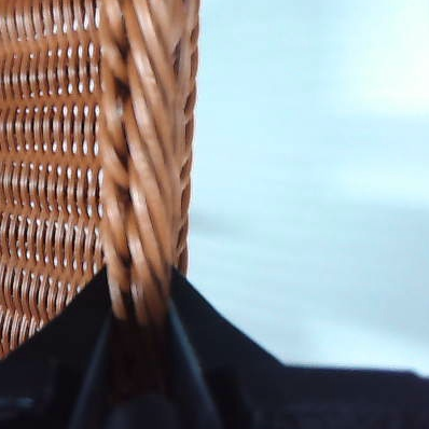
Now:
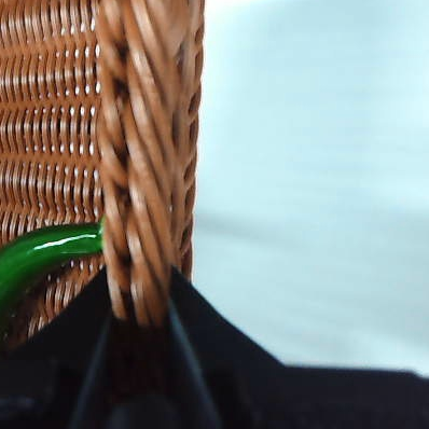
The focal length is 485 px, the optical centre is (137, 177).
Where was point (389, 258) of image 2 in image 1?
[277, 194]
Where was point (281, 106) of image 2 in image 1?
hidden
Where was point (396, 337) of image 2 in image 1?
[282, 263]
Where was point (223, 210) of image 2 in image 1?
hidden
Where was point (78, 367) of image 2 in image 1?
on the gripper
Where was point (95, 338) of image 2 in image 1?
on the gripper
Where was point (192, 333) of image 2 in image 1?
on the gripper
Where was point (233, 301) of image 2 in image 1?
hidden
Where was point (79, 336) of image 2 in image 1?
on the gripper
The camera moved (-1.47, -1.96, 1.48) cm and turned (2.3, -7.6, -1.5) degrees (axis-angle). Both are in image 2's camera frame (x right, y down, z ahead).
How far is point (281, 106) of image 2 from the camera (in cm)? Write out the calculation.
In image 1: hidden, so can't triangulate
Depth ≈ 34.2 cm
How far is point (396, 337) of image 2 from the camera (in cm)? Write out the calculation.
In image 1: (282, 263)
Lens distortion: small
With the camera's turn undone = (282, 263) rotated by (-2.3, 7.6, 1.5) degrees = (354, 293)
Parallax in y = 293 − 337 = -44 px
Pixels from centre = 293 − 177 = 116 px
Depth = (focal length × move down − pixels from centre × move ahead) / parallax = (485 × (-1.96) − 116 × 1.48) / (-44) = (-950.6 − 171.68) / (-44) = -1122.28 / (-44) = 25.5 cm
